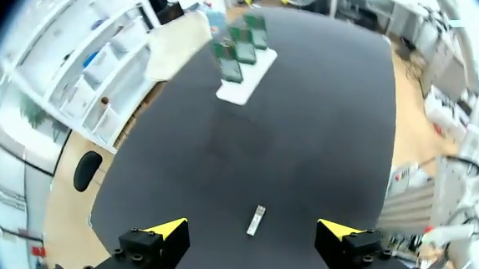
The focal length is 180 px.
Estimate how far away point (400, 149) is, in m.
0.990
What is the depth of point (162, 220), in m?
0.334
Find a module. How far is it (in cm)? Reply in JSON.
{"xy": [256, 220], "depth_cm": 30.5}
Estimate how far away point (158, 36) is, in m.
1.046
